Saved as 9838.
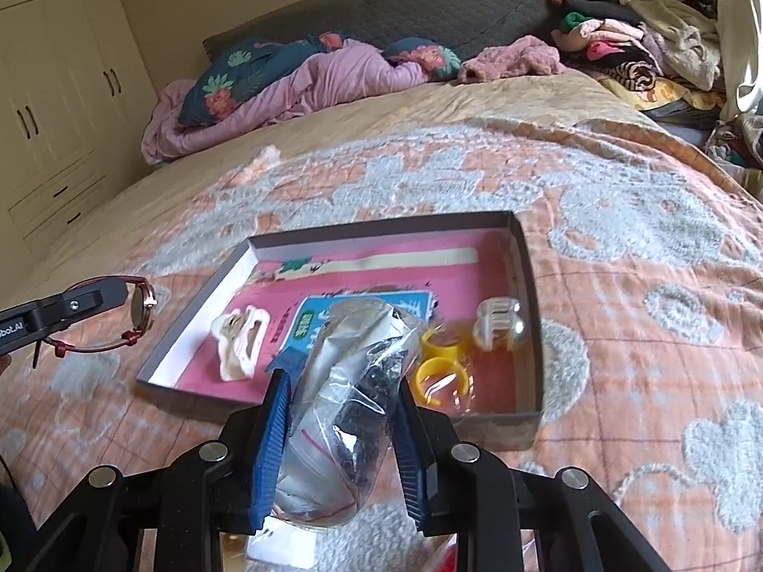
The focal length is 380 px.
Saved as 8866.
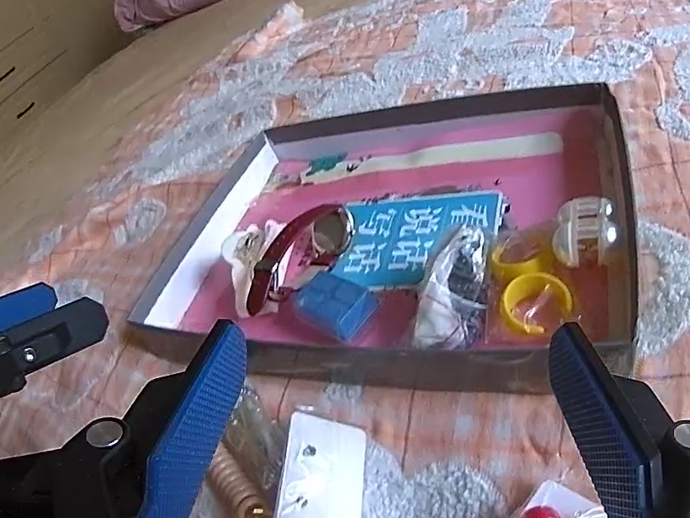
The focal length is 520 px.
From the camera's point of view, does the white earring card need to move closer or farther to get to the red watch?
Farther
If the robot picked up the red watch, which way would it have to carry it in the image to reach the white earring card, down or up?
Down
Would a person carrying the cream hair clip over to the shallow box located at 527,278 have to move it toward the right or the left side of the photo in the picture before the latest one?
Right
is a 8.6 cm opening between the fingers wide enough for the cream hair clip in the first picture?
Yes
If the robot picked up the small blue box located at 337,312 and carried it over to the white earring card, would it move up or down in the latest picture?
Down
